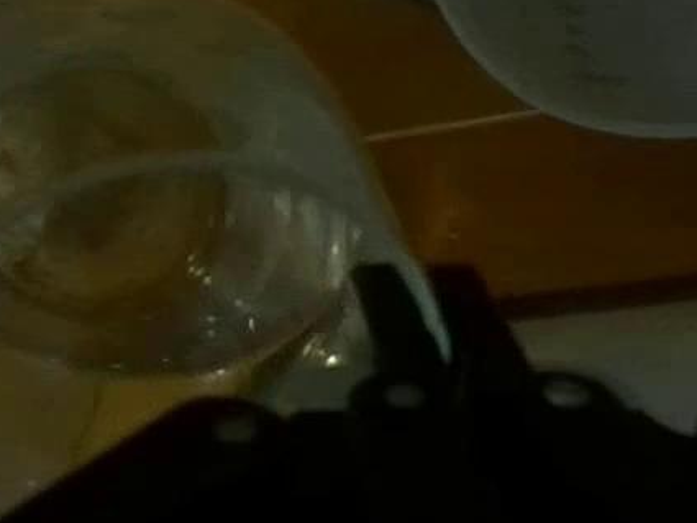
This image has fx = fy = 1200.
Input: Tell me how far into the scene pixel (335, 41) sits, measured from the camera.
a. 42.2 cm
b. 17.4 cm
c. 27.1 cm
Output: a.
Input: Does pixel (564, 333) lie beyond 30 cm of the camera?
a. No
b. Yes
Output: b.
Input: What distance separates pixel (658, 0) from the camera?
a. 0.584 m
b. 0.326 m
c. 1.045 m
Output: b.
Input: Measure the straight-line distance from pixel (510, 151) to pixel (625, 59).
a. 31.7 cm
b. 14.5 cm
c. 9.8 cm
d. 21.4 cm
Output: b.
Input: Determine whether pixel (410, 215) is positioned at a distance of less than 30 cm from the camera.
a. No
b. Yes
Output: a.
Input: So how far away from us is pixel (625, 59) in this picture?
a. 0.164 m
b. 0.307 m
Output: b.
